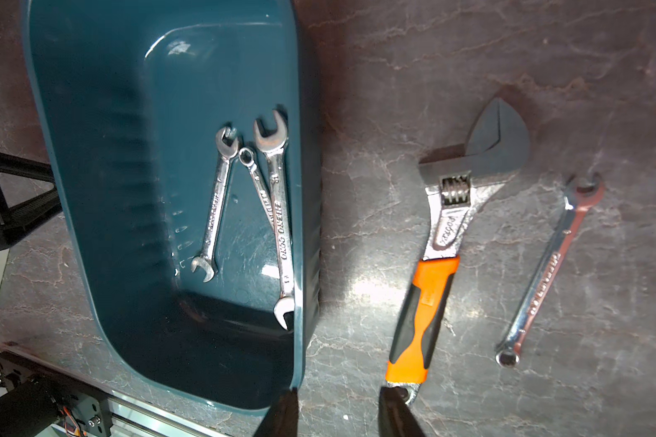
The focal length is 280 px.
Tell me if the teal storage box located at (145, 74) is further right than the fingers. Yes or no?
no

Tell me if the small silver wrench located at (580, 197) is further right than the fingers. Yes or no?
yes

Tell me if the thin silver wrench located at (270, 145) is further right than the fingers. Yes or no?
no

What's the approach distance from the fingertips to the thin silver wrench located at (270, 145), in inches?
About 5.4 inches along the axis.

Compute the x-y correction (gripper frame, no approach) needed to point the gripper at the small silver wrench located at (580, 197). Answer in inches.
Shift 5.3 inches to the right and 1.6 inches up.

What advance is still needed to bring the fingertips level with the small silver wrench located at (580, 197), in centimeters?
The small silver wrench located at (580, 197): 8.8 centimeters.

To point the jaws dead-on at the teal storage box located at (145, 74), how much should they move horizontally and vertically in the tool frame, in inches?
The in-plane displacement from the gripper axis to the teal storage box located at (145, 74) amounts to 5.5 inches to the left and 4.0 inches up.

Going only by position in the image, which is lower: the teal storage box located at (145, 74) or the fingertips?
The fingertips are lower in the image.

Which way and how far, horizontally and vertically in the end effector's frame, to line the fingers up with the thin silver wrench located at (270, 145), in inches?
Aligning the claw with the thin silver wrench located at (270, 145) in the gripper's own frame takes 1.8 inches to the left and 2.4 inches up.

